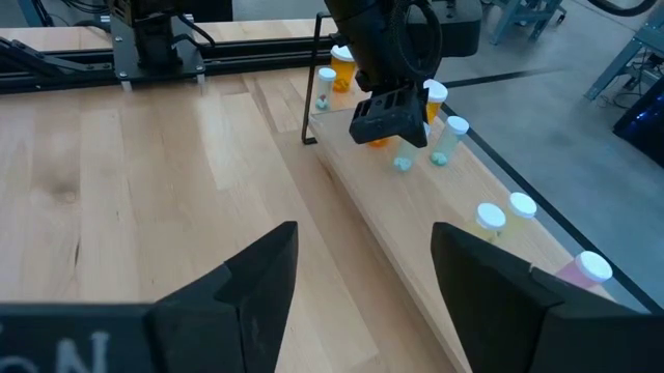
The lateral move that lines the hand up with the white cap seen at x=593, y=265 is 8.4 inches to the right.
The lateral move that lines the hand up with the bottle seen at x=454, y=130 is 5.2 inches to the right.
To aim directly at the white cap seen at x=593, y=265, the end effector must shift, in its own camera frame, down.
The axial distance from the jaws to the white cap seen at x=593, y=265 is 5.7 inches.
